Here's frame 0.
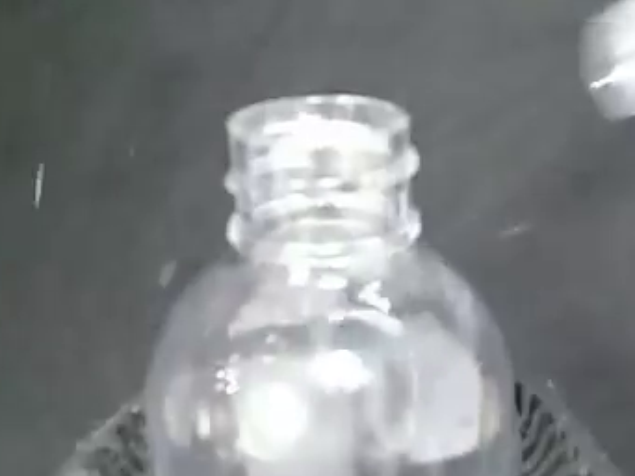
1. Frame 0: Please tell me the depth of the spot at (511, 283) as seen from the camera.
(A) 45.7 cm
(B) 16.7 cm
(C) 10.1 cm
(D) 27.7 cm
B
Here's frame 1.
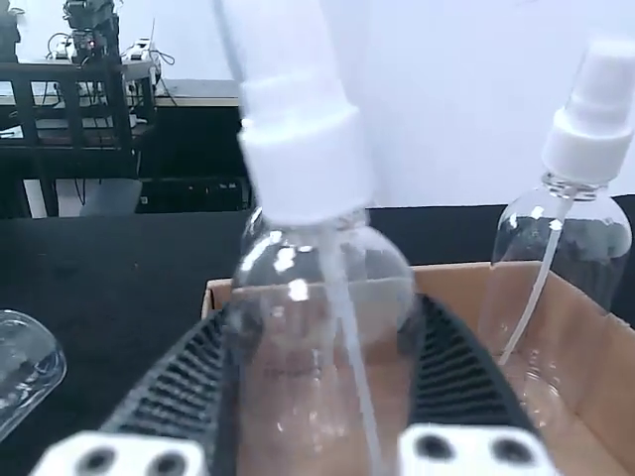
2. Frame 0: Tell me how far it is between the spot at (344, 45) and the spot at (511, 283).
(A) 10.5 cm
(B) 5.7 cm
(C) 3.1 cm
B
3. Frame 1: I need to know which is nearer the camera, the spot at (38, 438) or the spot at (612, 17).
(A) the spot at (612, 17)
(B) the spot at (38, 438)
B
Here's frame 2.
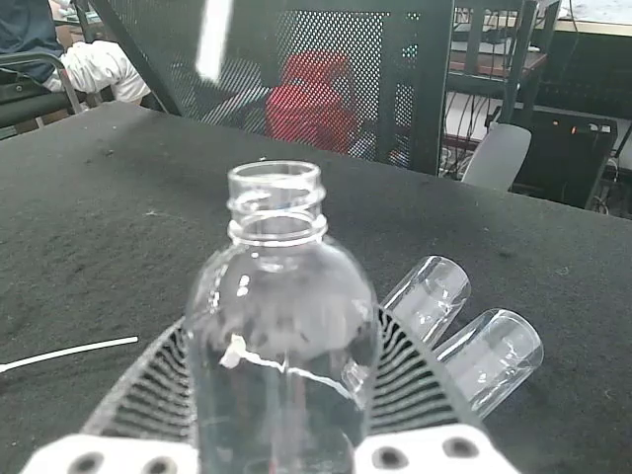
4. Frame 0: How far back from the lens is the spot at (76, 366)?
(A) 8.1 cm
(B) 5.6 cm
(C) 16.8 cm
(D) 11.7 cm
C
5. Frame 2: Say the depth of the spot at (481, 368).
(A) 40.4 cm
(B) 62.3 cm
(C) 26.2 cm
C
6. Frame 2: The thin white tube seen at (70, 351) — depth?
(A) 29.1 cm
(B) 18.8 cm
A
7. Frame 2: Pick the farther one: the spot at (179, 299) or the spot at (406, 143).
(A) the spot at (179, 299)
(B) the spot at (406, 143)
B
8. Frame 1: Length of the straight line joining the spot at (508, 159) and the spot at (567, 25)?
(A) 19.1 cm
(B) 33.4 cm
A
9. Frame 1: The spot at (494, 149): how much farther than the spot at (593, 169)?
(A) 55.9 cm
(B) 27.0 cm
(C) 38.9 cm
A
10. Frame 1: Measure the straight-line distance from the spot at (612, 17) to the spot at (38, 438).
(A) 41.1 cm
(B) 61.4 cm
B
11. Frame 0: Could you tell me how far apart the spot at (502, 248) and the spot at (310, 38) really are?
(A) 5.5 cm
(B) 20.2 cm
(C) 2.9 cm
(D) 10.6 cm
A
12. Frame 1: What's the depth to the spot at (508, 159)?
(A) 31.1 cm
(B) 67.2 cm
B
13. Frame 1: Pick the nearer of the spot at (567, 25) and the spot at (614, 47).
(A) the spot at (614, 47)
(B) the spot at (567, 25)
A
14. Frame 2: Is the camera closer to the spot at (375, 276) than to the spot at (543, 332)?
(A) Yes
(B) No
B
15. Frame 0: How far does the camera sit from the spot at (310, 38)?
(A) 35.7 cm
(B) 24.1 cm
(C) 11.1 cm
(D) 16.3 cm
D
